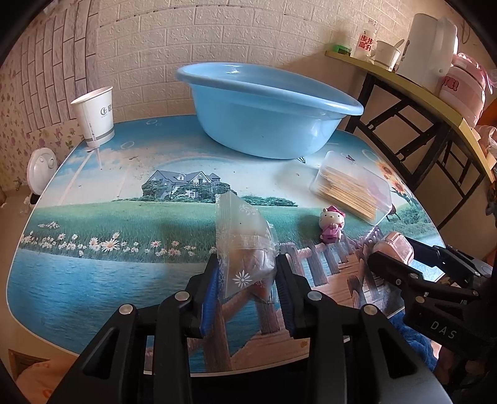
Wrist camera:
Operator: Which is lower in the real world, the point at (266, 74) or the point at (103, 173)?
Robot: The point at (103, 173) is lower.
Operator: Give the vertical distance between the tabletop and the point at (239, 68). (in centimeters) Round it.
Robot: Its height is 9 cm.
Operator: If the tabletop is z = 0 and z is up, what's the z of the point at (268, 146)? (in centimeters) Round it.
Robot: It's 3 cm up.
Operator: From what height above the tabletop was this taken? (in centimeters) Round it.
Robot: It's 12 cm up.
